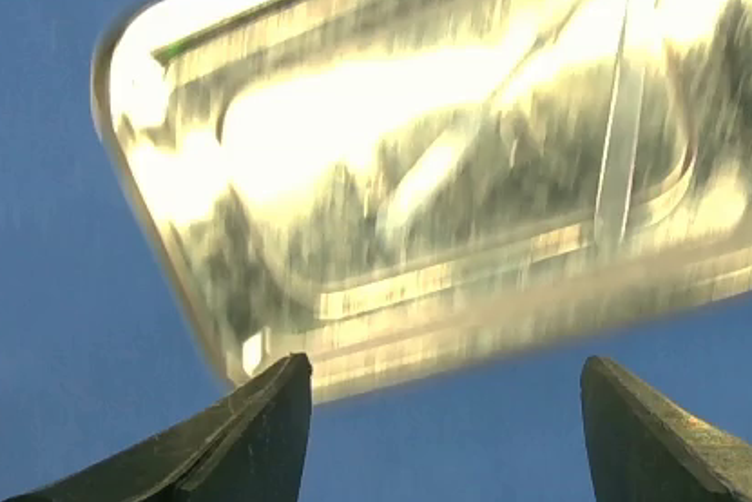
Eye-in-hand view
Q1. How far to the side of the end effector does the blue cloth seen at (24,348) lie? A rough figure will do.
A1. left: 19 centimeters

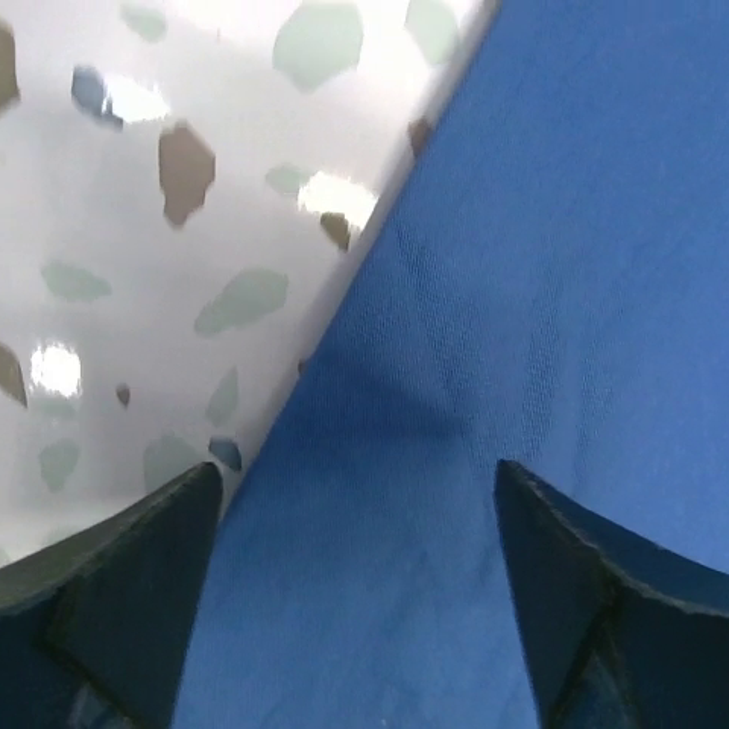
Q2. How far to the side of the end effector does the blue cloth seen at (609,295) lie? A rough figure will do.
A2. right: 7 centimeters

